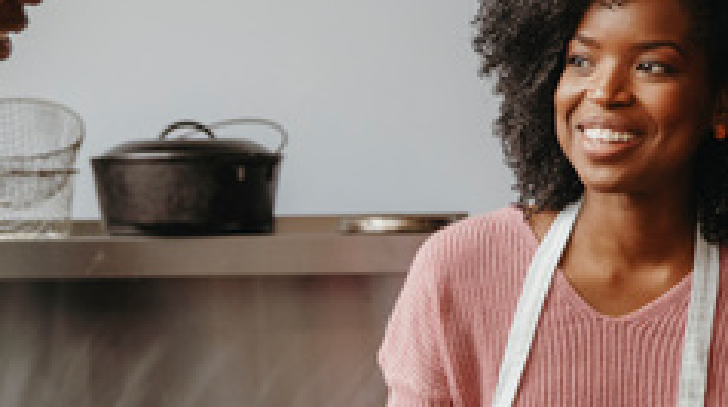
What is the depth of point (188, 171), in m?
2.955
